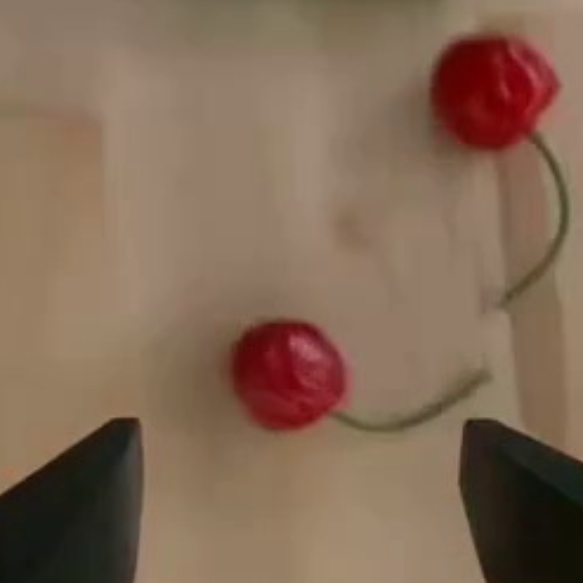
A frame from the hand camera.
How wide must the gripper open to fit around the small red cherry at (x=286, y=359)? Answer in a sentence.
The true width of the small red cherry at (x=286, y=359) is 23mm.

